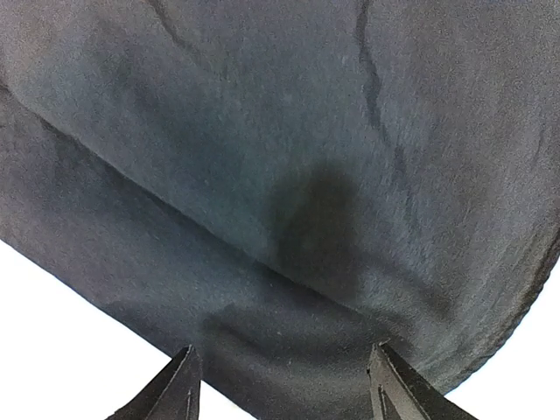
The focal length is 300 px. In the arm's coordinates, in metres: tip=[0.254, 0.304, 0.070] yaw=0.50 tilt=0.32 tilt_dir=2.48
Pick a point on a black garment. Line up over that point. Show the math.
Black garment: at (281, 185)
Where the gripper would land: (299, 293)
Error right in the image ≈ -0.008 m
Error up in the image ≈ 0.056 m
Image right, in the arm's axes = (cos(yaw), sin(yaw)) = (cos(0.50), sin(0.50)) = (0.878, 0.479)
Image up, in the arm's axes = (-sin(yaw), cos(yaw)) = (-0.479, 0.878)
Move = error right × image right + error up × image up = -0.008 × (0.878, 0.479) + 0.056 × (-0.479, 0.878) = (-0.034, 0.045) m
Target = tip + move = (0.254, 0.304) + (-0.034, 0.045) = (0.220, 0.349) m
Length of the move = √((-0.034)² + 0.045²) = 0.056 m
Lined up before moving (within 0.02 m)? 0.056 ≥ 0.02, so no
